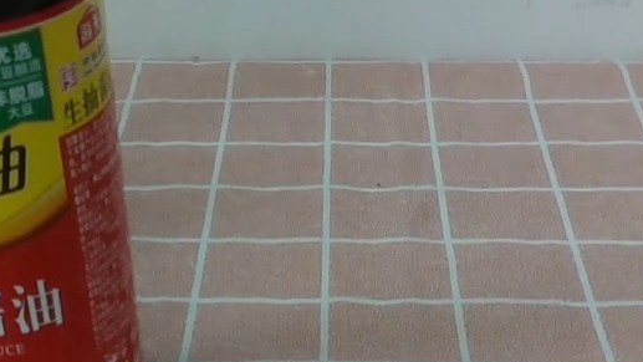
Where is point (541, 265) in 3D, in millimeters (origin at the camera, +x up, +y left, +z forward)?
(-33, -85, 441)

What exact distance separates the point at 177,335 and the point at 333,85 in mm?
208

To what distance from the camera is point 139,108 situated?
549 mm

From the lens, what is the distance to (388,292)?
42.5 cm

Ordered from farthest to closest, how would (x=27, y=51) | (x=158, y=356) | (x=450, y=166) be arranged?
(x=450, y=166) > (x=158, y=356) > (x=27, y=51)

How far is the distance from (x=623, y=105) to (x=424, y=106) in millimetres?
95

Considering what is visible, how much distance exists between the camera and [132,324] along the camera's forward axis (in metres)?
0.33

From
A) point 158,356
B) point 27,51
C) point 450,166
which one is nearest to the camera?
point 27,51

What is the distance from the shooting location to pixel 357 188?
19.26 inches

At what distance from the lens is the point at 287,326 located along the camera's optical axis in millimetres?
406

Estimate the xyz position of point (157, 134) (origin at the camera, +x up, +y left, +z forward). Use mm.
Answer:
(21, 77, 527)

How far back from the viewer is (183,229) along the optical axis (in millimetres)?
459

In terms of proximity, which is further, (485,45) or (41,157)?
(485,45)

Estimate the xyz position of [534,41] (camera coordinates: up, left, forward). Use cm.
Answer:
(7.1, -11.0, 59.9)

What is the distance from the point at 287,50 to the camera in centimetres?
60.7

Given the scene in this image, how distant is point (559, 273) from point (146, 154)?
0.631ft

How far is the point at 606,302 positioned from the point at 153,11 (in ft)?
0.96

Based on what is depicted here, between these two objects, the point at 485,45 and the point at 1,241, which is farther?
the point at 485,45

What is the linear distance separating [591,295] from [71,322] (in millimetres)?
212

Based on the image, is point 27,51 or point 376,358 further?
point 376,358

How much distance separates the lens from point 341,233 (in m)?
0.46

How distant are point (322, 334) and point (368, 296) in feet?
0.09

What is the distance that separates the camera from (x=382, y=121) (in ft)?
1.77
